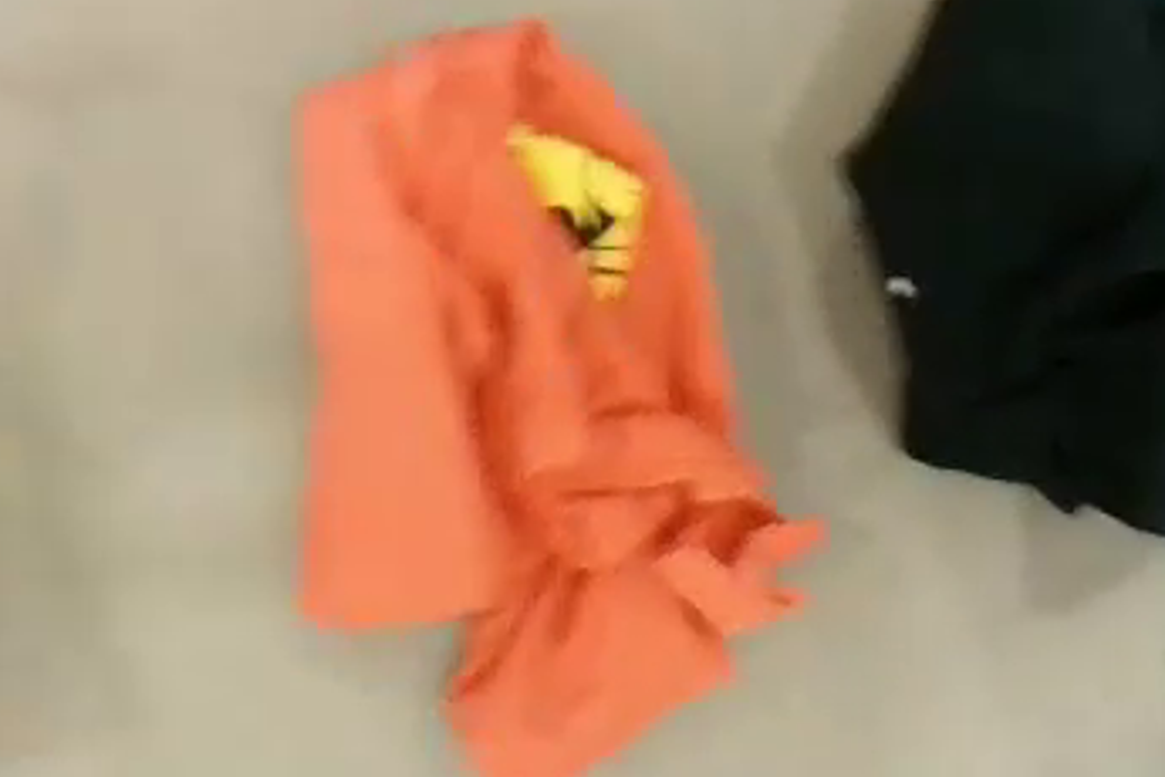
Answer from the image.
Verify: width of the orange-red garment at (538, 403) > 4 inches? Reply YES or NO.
YES

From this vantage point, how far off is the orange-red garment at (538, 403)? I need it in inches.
19 inches

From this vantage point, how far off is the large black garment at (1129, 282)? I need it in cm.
45 centimetres

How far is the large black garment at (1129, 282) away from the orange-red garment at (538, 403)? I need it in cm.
26 centimetres

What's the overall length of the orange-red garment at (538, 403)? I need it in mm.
319 millimetres

